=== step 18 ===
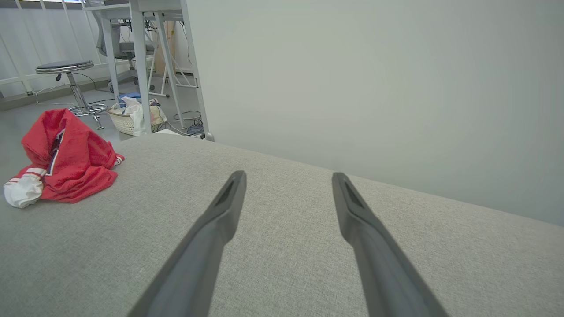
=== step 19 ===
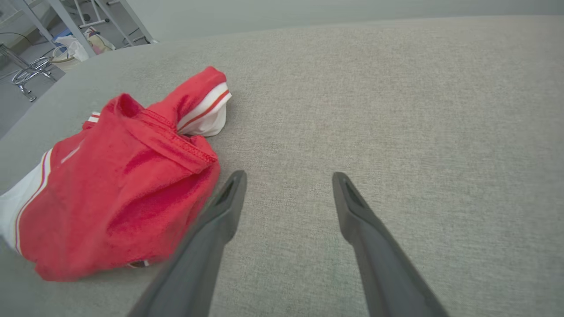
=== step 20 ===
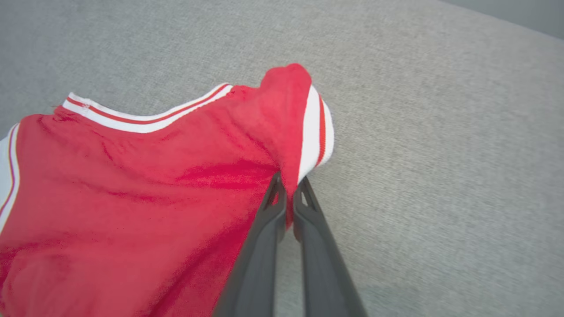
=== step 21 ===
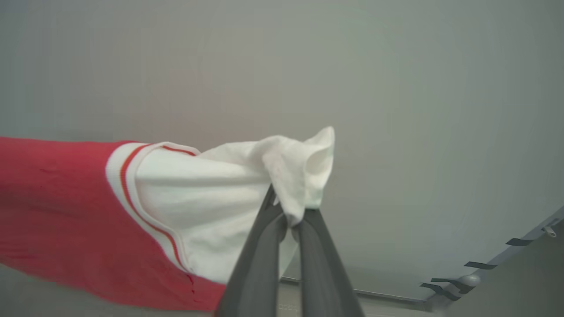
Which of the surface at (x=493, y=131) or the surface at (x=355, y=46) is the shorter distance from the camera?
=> the surface at (x=355, y=46)
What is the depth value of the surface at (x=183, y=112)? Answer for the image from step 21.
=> The depth is 28.9 cm.
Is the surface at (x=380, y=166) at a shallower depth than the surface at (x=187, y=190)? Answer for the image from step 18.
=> Nope
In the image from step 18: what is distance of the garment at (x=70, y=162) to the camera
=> Somewhere near 35.5 cm.
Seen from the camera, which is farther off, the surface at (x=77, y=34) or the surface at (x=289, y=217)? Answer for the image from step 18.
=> The surface at (x=77, y=34) lies farther out.
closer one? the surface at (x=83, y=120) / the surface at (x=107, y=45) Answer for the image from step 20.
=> Closer: the surface at (x=83, y=120)
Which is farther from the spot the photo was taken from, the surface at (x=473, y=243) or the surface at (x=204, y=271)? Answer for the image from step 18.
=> My answer is the surface at (x=473, y=243).
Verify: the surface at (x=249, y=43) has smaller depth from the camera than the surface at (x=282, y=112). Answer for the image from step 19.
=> Nope
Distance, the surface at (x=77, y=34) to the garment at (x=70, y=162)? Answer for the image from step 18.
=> Estimated: 314.3 cm.
